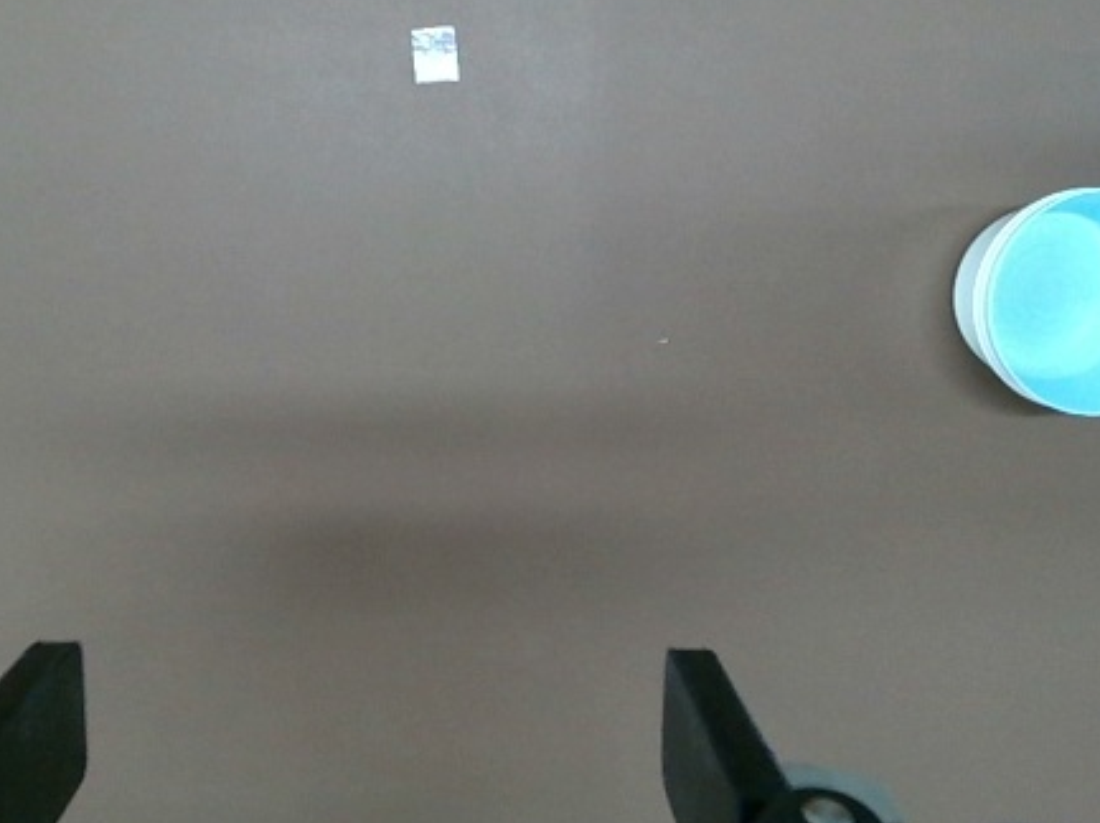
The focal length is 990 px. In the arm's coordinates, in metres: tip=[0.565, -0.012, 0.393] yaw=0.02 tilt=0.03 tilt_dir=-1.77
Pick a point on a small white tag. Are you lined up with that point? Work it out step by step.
Small white tag: pixel (435, 49)
Spot straight below the gripper: (427, 322)
Offset right in the image ~ 0.007 m
Offset up in the image ~ 0.153 m
Image right, in the arm's axes = (cos(yaw), sin(yaw)) = (cos(0.02), sin(0.02)) = (1.000, 0.020)
Image up, in the arm's axes = (-sin(yaw), cos(yaw)) = (-0.020, 1.000)
Move = offset right * image right + offset up * image up = 0.007 * (1.000, 0.020) + 0.153 * (-0.020, 1.000) = (0.004, 0.153) m
Goal = tip + move = (0.565, -0.012) + (0.004, 0.153) = (0.569, 0.141) m
Length of the move = sqrt(0.004**2 + 0.153**2) = 0.153 m
Lined up (within 0.02 m)? 0.153 >= 0.02, so no
